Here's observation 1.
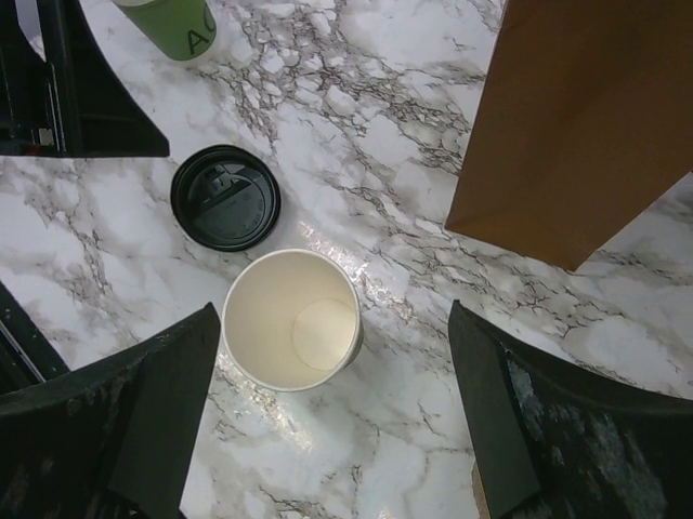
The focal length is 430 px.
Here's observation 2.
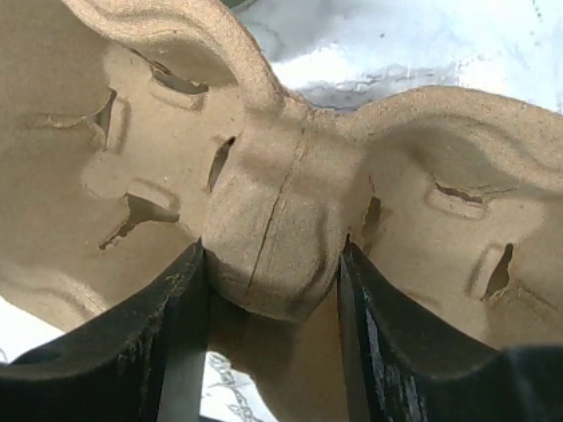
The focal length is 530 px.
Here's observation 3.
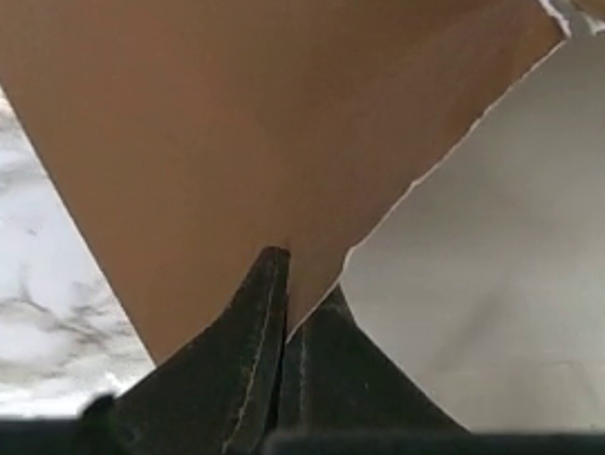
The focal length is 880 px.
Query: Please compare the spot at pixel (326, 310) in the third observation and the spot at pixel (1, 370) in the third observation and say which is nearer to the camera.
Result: The spot at pixel (326, 310) in the third observation.
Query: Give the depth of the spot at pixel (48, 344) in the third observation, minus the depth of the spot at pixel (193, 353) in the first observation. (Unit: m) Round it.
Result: 0.32 m.
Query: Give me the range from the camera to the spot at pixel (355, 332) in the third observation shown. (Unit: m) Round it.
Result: 0.11 m.
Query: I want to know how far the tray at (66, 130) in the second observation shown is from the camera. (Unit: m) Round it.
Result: 0.17 m.
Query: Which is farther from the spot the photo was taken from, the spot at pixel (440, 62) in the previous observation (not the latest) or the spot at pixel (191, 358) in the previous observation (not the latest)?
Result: The spot at pixel (440, 62) in the previous observation (not the latest).
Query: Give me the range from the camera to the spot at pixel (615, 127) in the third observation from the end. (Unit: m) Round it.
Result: 0.20 m.
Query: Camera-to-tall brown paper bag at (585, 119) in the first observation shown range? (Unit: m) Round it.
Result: 0.21 m.
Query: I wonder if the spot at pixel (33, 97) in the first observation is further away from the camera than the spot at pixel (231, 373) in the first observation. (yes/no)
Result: No.
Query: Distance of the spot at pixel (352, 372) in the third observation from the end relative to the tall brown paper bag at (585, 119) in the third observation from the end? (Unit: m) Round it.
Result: 0.25 m.
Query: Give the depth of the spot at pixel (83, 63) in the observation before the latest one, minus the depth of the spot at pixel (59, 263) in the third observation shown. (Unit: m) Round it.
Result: -0.27 m.
